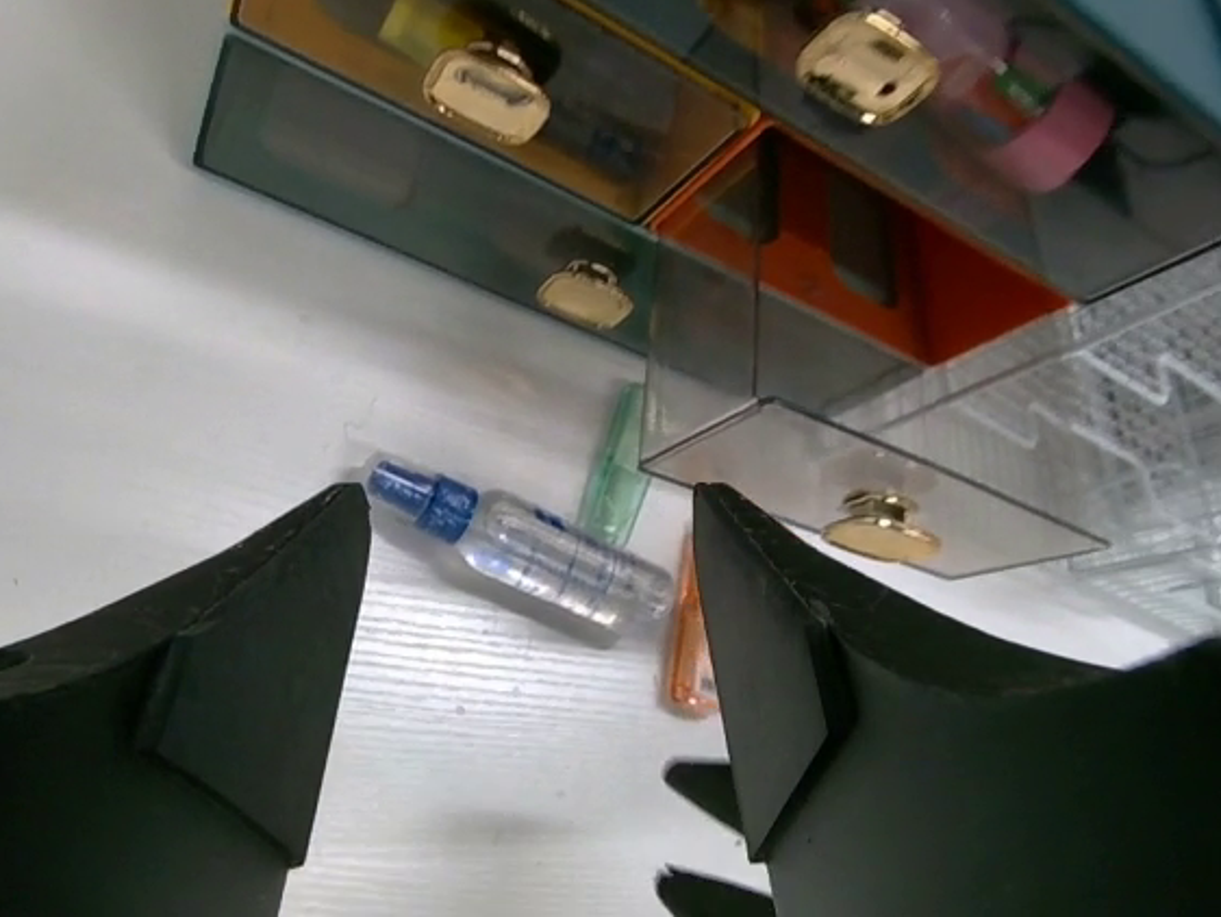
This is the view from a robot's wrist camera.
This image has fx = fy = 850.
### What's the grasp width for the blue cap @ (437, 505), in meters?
0.019 meters

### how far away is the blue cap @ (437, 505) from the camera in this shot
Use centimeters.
31.1 centimeters

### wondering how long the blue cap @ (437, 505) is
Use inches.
1.7 inches

